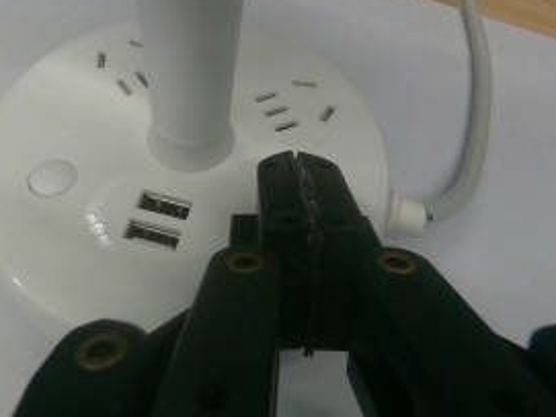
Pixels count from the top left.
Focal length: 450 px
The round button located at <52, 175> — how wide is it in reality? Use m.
approximately 0.013 metres
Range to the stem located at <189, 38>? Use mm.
approximately 89 millimetres
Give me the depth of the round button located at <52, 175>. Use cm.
approximately 11.7 centimetres
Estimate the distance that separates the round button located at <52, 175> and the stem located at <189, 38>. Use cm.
approximately 5.6 centimetres
